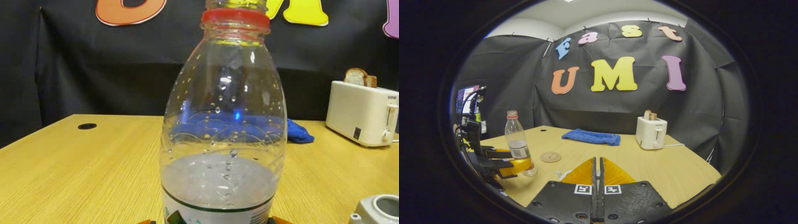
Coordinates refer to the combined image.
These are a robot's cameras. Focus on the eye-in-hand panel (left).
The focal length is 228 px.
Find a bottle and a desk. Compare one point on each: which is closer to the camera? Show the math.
Bottle: at (223, 155), depth ≈ 9.1 cm
Desk: at (30, 185), depth ≈ 24.1 cm
Depths: 9.1 < 24.1
Answer: bottle
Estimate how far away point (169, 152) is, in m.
0.099
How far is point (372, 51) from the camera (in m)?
0.548
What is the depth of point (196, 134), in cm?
9.1
